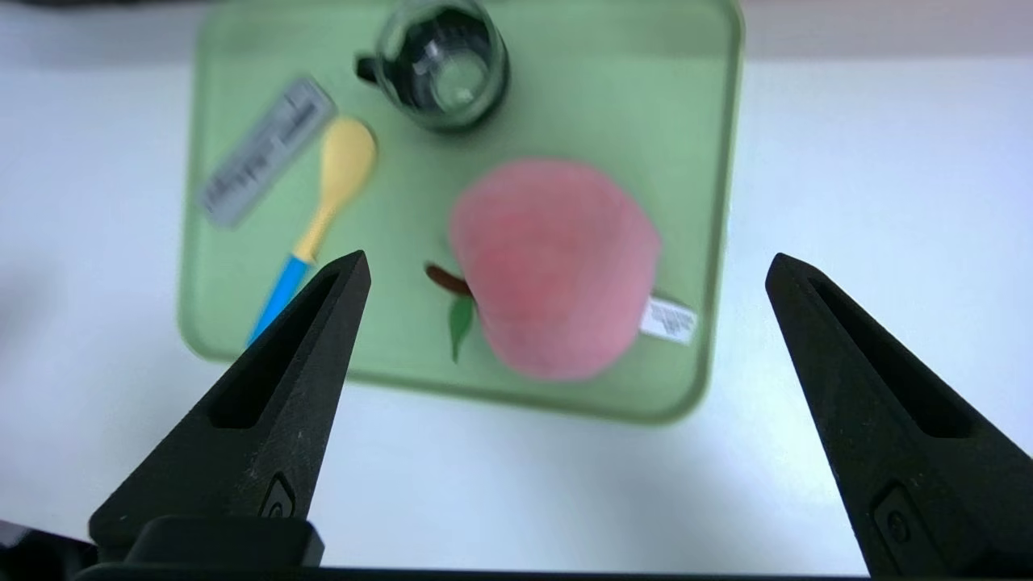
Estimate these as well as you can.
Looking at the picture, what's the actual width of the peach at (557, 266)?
10.9cm.
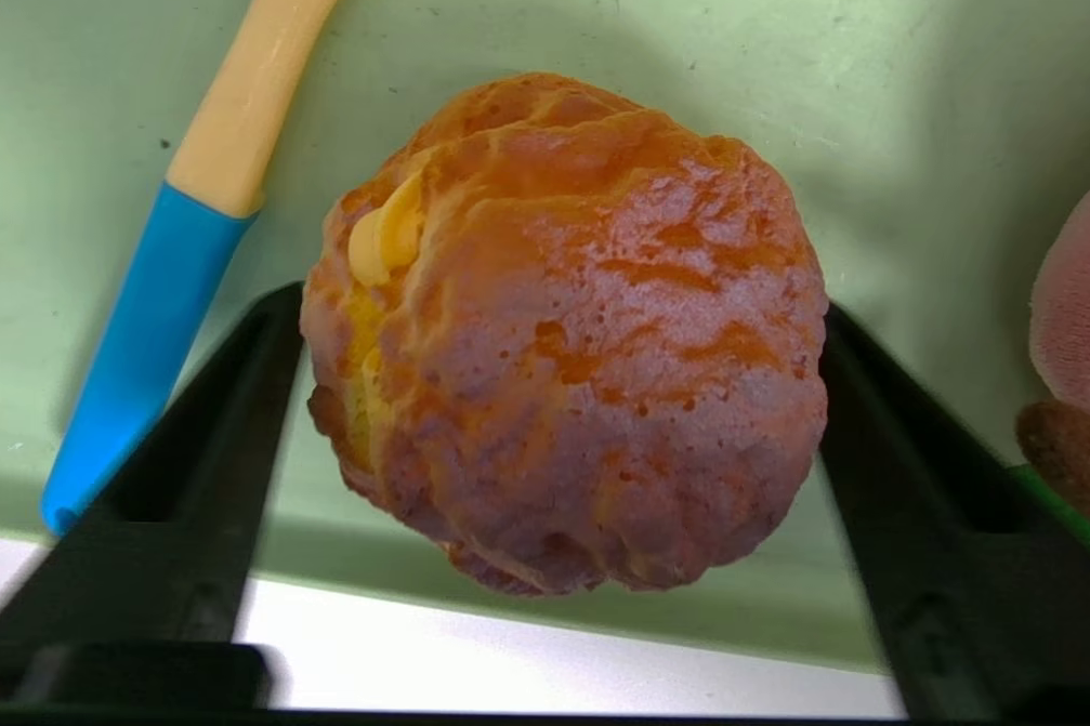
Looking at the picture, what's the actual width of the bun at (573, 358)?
6.1cm.
